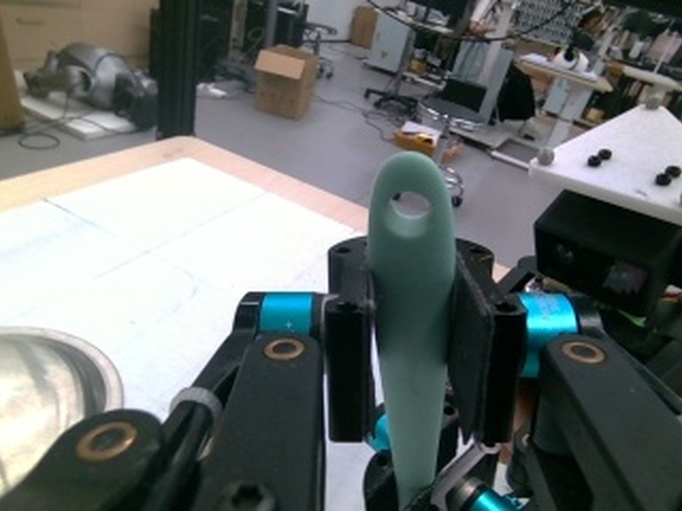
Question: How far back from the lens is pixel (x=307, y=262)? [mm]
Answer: 470 mm

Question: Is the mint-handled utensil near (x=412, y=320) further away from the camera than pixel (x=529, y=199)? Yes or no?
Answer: no

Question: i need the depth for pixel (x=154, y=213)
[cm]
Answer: 48.7 cm

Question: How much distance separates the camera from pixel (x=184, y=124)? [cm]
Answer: 135.5 cm

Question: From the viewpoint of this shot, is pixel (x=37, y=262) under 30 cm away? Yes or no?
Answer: no

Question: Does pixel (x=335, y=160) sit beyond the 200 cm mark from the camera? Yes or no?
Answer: yes

